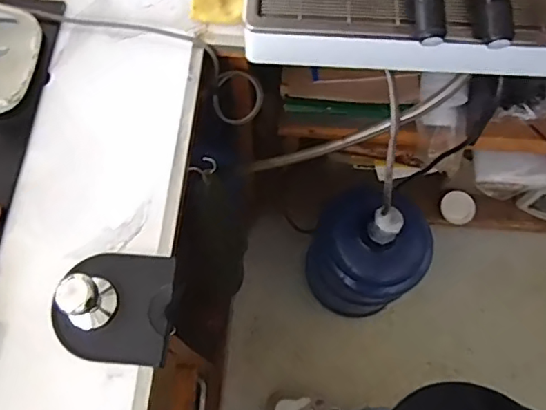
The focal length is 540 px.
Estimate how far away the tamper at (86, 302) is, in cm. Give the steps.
Endpoints: (53, 302), (118, 302)
Physical span ≈ 7.5 cm
Span in pixels = 118 - 53 = 65 px
Depth = focal length × physical span / span in pixels = 540 × 7.5 / 65 = 62.3 cm
